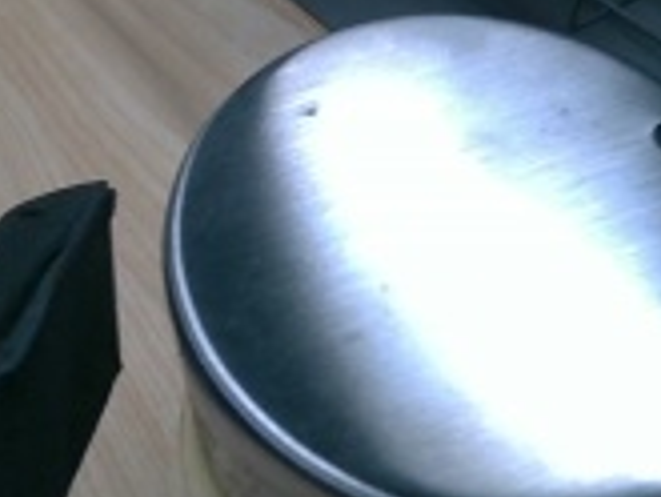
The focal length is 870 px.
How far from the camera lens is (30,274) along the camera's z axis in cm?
7.5

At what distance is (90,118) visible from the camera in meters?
0.216

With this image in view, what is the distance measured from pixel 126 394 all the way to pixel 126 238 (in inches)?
1.50

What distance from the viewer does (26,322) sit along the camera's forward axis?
0.234ft

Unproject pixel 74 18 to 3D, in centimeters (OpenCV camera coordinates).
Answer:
(-7.2, -6.5, 23.7)

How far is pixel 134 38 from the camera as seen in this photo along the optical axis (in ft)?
0.766

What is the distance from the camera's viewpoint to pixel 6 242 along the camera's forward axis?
0.080 m

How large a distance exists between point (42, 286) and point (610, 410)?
47 millimetres

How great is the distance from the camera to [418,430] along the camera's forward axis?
0.216 feet

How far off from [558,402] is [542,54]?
0.033m

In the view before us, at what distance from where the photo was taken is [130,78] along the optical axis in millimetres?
224

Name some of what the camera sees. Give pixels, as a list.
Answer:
- shiny metal lid (478,278)

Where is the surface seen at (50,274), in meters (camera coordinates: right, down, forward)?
(-0.025, 0.002, 0.077)

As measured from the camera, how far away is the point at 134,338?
0.182m
